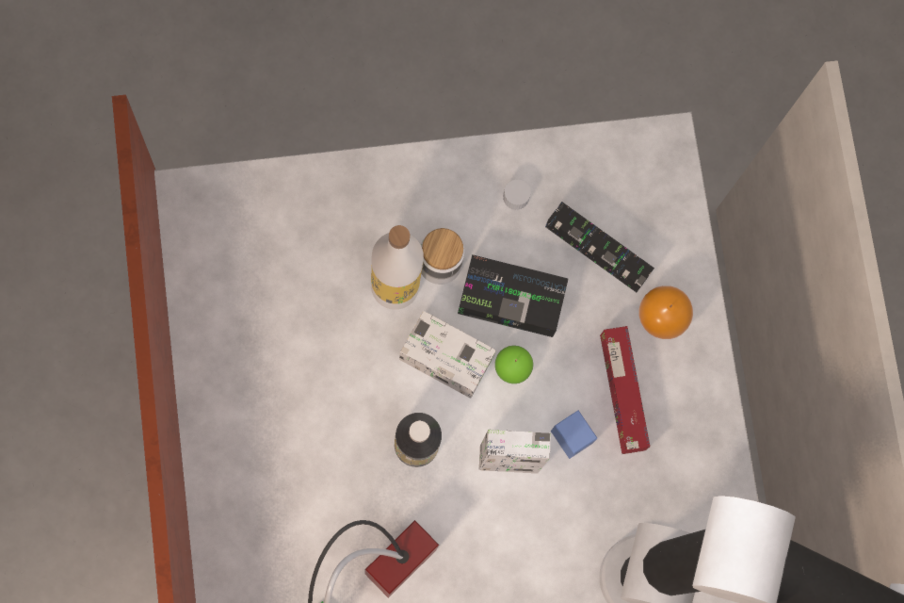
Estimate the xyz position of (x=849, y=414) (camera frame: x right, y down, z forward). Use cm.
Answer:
(64.1, 18.1, 267.5)

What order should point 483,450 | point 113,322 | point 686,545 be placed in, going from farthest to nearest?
point 113,322 > point 483,450 > point 686,545

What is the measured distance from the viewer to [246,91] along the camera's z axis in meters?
3.40

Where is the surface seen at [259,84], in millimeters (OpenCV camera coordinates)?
(-395, -445, 3403)

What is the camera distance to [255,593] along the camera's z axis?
2.50 metres

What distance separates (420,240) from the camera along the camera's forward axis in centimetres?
263.7

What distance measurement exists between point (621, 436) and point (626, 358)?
0.395 feet

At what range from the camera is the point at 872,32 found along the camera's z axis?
11.486 feet

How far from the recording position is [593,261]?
2.64m

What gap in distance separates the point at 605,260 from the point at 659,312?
121mm

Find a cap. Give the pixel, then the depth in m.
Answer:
(516, 194), 2.633 m

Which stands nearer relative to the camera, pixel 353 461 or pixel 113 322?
pixel 353 461

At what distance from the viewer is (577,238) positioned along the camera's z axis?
260.4cm

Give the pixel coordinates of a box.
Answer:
(446, 354)

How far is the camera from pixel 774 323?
3.06 meters

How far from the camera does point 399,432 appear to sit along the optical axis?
2.46 m

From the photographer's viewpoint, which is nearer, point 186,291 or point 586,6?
point 186,291

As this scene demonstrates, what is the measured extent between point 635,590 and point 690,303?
494 mm

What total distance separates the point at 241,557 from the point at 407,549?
0.27 metres
